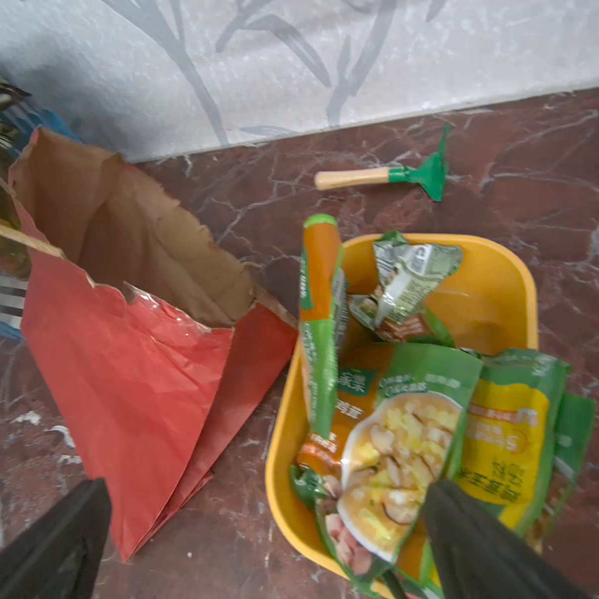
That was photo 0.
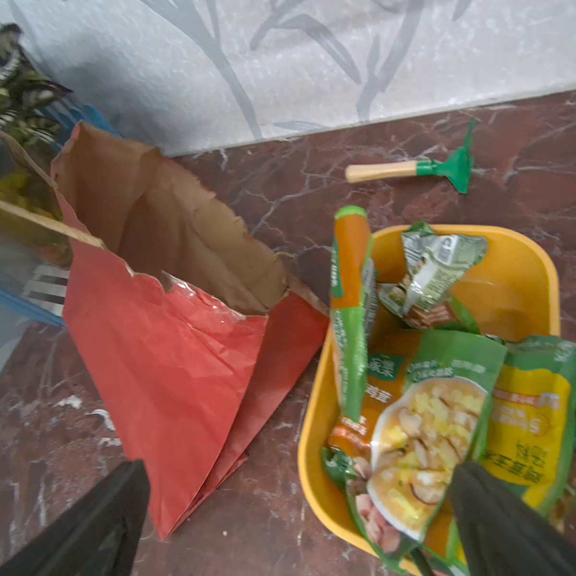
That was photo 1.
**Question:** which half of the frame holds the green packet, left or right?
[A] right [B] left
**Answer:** A

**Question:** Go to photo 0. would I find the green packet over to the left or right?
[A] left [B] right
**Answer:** B

